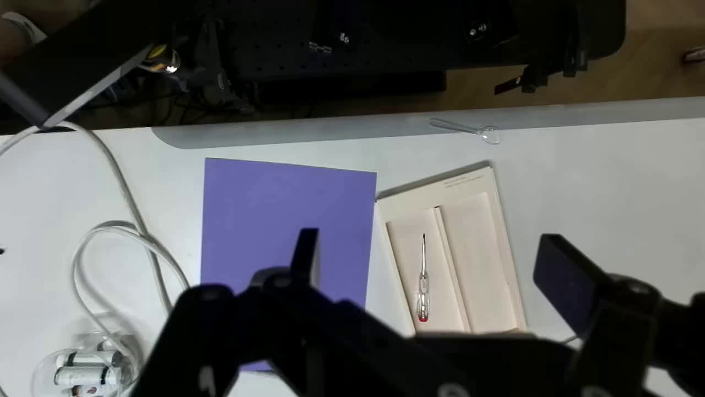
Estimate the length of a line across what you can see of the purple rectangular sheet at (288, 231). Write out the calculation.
True size: about 25.9 cm
Edges: (202, 223), (371, 240)
Size in the image = sqrt((371 - 202)^2 + (240 - 223)^2) = 170 px
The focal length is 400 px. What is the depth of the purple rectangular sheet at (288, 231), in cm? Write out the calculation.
Distance = focal length * true size / size in the image = 400 * 25.9 / 170 = 60.9 cm
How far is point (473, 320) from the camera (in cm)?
66.7
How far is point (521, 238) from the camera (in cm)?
66.0
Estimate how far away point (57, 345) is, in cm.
61.7
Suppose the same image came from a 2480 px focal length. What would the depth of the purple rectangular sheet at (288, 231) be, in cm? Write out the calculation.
Distance = focal length * true size / size in the image = 2480 * 25.9 / 170 = 377.8 cm
